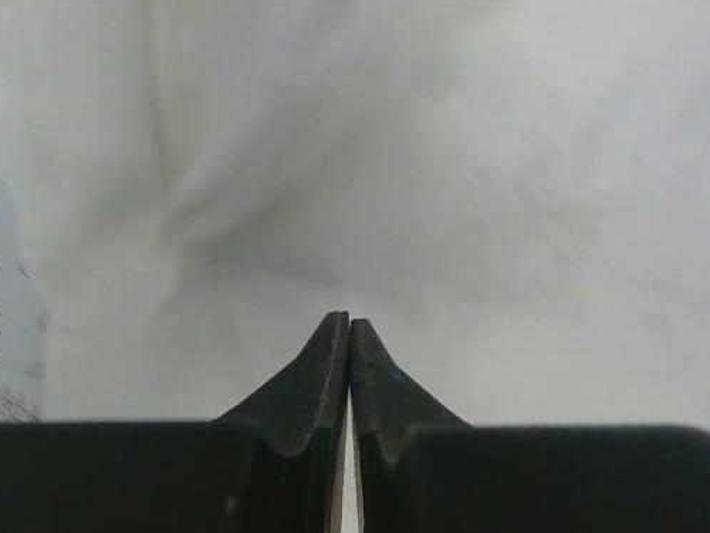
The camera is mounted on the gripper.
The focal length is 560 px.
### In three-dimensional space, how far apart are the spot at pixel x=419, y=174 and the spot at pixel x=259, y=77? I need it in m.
0.050 m

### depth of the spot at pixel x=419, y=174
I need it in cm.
15.4 cm

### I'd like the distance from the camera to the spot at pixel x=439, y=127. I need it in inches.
5.9 in

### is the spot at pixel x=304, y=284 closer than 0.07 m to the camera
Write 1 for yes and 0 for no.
0

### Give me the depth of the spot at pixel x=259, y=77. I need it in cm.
14.3 cm

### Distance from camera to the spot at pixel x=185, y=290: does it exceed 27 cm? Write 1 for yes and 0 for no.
0

